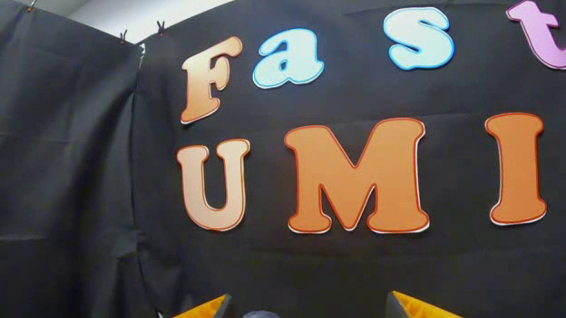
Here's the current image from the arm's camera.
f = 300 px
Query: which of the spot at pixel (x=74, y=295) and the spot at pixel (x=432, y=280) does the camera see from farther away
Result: the spot at pixel (x=74, y=295)
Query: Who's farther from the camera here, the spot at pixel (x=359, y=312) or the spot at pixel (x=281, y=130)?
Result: The spot at pixel (x=281, y=130) is farther.
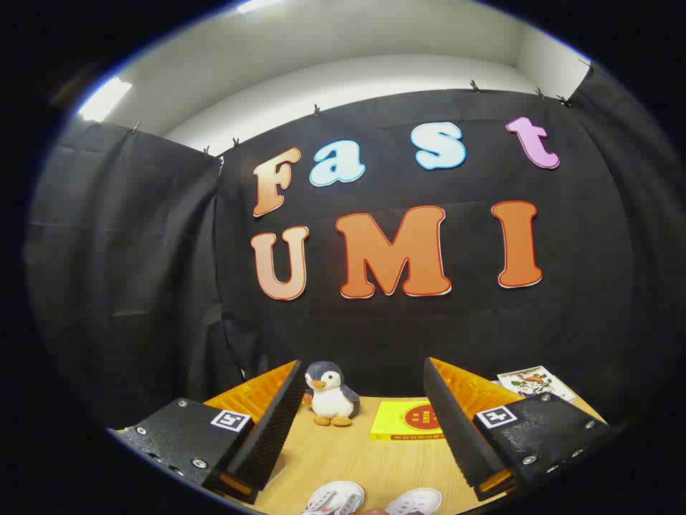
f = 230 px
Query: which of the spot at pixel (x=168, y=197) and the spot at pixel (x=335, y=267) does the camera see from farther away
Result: the spot at pixel (x=168, y=197)
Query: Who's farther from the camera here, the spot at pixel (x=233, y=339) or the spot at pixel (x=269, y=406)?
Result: The spot at pixel (x=233, y=339) is farther.
